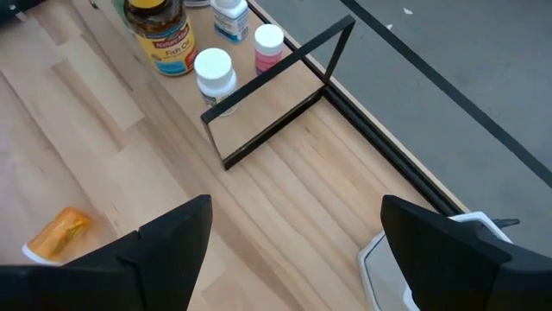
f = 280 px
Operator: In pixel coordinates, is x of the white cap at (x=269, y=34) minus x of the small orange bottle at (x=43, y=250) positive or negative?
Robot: positive
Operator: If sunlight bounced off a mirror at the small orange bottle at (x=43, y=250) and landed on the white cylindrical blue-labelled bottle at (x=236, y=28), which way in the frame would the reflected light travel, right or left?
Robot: right
